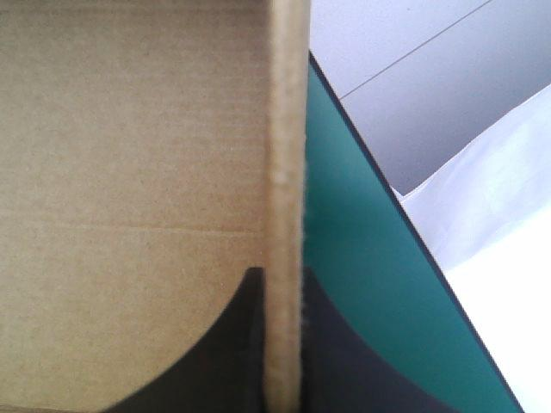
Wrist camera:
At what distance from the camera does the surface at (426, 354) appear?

The camera is 19.1 cm from the surface at (426, 354).

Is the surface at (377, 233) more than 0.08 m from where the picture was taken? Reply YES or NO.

YES

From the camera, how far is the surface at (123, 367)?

Roughly 17.2 cm.

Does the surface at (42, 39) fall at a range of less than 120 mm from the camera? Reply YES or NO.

NO

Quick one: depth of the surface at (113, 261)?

Maybe 16.7 cm.

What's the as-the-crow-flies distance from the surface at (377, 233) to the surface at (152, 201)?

Somewhere around 9.4 cm.

